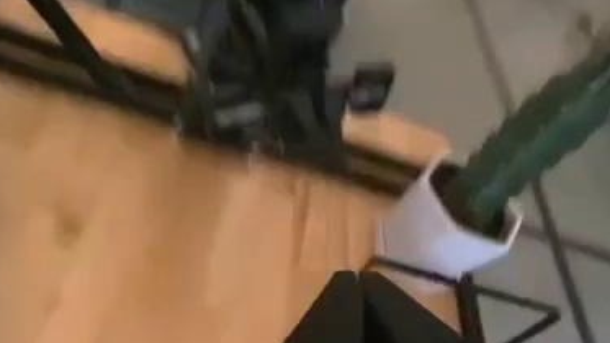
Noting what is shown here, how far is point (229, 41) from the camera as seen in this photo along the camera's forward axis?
0.527m

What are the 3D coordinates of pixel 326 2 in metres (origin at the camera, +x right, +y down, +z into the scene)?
(0.019, -0.153, 0.493)

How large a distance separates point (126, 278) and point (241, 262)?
5.33 inches

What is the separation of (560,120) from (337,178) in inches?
14.57

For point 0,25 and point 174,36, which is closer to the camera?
point 0,25

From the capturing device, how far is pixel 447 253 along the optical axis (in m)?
0.621

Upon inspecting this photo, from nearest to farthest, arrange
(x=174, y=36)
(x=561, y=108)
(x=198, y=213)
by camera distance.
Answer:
(x=561, y=108)
(x=198, y=213)
(x=174, y=36)

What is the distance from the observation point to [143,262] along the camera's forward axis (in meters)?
0.573

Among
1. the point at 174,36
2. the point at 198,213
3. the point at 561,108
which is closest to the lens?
the point at 561,108

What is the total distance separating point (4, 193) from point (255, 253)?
0.946 ft

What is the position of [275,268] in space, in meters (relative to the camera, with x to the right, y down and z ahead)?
(-0.036, 0.119, 0.641)

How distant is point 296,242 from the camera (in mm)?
685

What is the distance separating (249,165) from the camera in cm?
74.6

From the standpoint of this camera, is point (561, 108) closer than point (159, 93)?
Yes

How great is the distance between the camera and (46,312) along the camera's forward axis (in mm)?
492

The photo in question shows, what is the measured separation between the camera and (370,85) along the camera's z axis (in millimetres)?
522

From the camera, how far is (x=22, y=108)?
0.652 m

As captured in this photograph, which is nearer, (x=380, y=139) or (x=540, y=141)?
(x=540, y=141)

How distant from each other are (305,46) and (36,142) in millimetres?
361

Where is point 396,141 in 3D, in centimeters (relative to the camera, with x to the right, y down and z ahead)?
(15.6, -5.0, 91.7)

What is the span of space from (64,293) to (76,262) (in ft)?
0.125

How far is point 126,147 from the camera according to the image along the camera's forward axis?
0.677 meters

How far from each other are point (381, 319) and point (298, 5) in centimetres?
44.0
